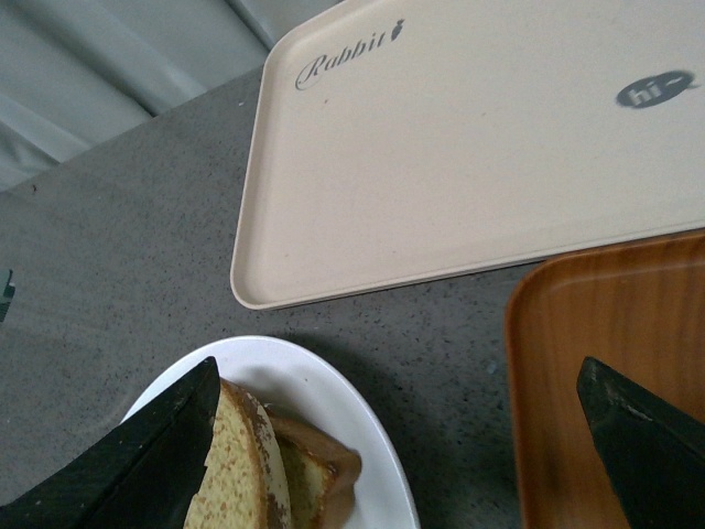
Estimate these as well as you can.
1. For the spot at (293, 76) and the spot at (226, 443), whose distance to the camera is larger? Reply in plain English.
It would be the spot at (293, 76).
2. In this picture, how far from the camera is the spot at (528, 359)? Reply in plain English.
20.0 centimeters.
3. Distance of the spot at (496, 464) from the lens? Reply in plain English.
About 19.5 centimeters.
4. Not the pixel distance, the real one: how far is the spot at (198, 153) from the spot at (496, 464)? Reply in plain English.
About 37.4 centimeters apart.
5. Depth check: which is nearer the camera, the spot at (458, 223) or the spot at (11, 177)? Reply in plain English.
The spot at (458, 223), it seems.
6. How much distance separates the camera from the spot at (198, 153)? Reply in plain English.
Roughly 42.7 centimeters from the viewpoint.
